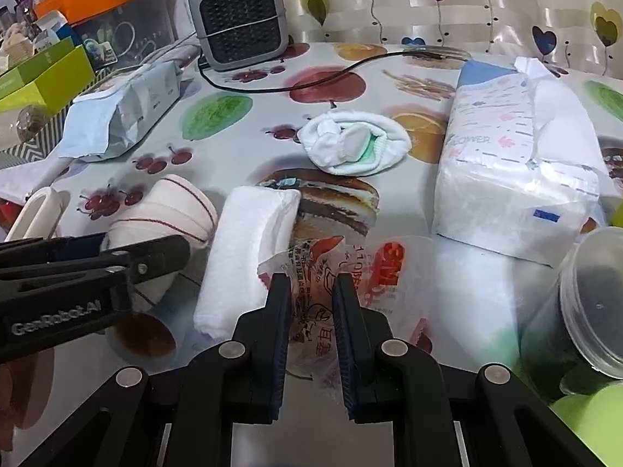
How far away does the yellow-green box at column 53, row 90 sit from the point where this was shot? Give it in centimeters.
40.0 cm
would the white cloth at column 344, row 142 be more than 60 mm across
no
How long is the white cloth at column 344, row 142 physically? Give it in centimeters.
7.5 cm
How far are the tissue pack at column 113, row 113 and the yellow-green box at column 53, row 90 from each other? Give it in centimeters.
26.8 cm
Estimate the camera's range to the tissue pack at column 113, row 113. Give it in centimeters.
27.5 cm
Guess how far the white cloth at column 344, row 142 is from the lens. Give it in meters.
0.208 m
